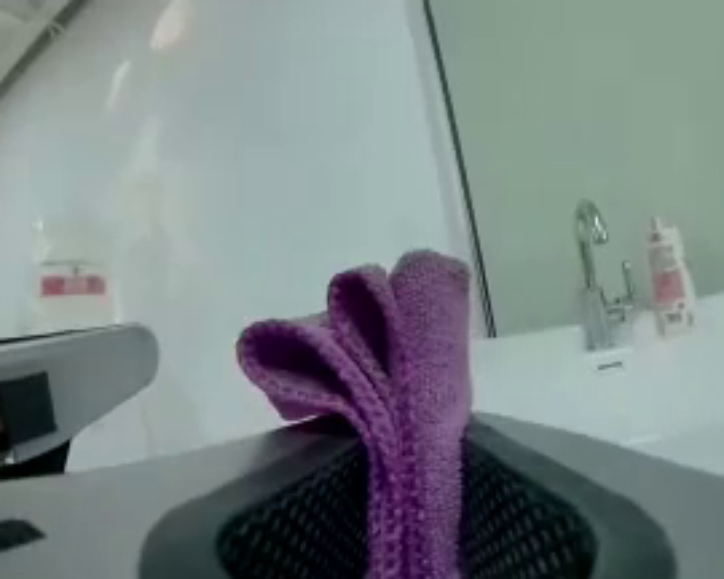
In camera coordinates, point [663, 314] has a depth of 618mm.
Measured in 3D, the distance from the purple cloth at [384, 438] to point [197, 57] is 1568mm.
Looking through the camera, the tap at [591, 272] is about 662mm away.
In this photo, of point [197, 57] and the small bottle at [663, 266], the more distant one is point [197, 57].
